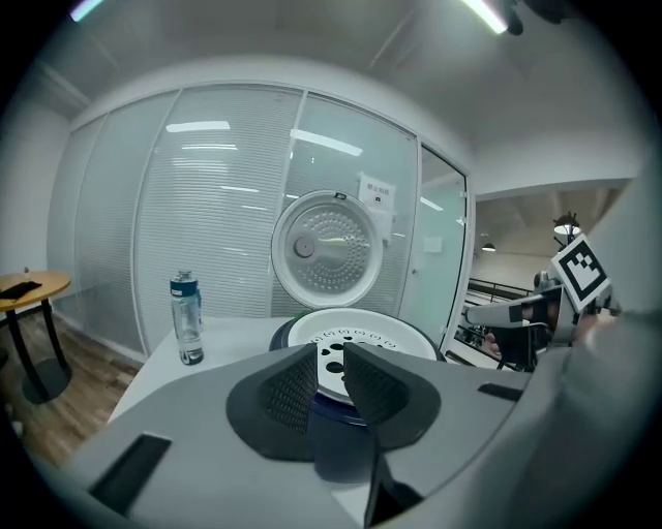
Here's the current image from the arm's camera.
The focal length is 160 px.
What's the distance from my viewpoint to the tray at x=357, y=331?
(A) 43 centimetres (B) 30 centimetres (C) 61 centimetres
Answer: (B)
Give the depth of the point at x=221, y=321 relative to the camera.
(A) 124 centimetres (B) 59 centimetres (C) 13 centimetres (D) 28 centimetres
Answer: (B)
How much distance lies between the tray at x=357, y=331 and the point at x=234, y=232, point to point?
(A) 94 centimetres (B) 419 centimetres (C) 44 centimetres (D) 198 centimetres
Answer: (A)
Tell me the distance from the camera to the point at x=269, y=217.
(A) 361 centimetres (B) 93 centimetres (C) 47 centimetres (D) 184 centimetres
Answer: (B)
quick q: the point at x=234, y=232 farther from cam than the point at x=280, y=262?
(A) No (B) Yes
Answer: (B)
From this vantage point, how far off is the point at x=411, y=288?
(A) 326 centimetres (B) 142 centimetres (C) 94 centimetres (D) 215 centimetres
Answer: (B)
